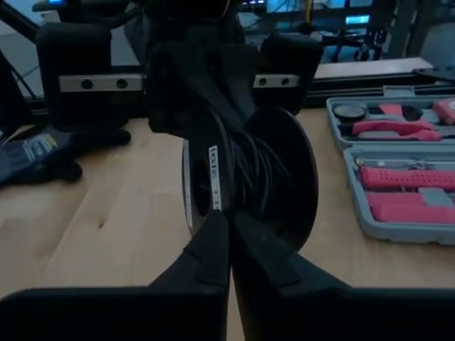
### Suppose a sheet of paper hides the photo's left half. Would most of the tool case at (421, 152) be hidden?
no

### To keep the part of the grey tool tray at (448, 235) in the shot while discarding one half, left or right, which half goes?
left

